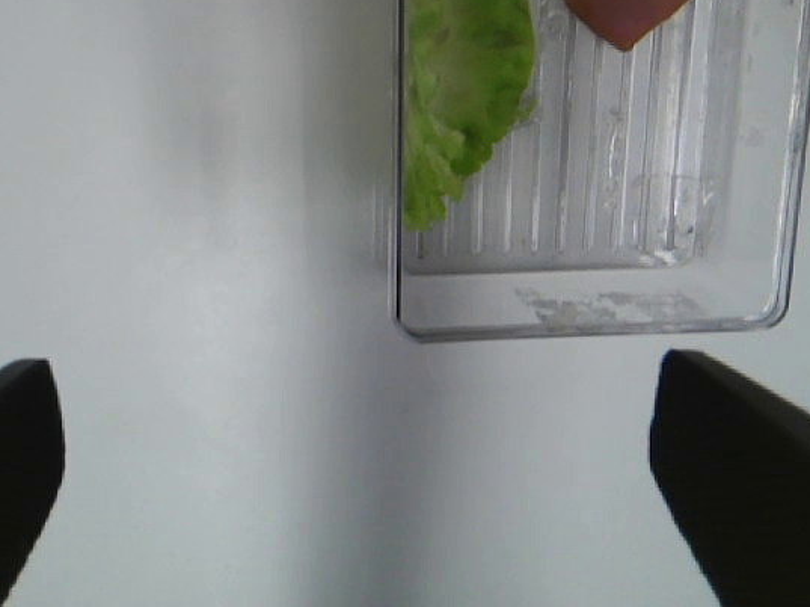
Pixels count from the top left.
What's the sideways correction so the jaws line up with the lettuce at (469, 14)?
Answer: Right by 42 millimetres
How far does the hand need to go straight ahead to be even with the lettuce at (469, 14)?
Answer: 170 millimetres
